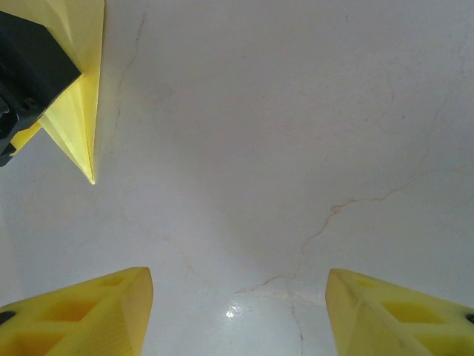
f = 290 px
> How should I move, left or right, to get my gripper in line with the yellow paper wedge seen at column 75, row 22?
A) left
B) right
A
> Up or down relative to the camera picture to get the arm pointing at the yellow paper wedge seen at column 75, row 22?
A) up
B) down
A
> remaining end effector advance to the yellow paper wedge seen at column 75, row 22?
A) 16.9 cm
B) 8.9 cm
A
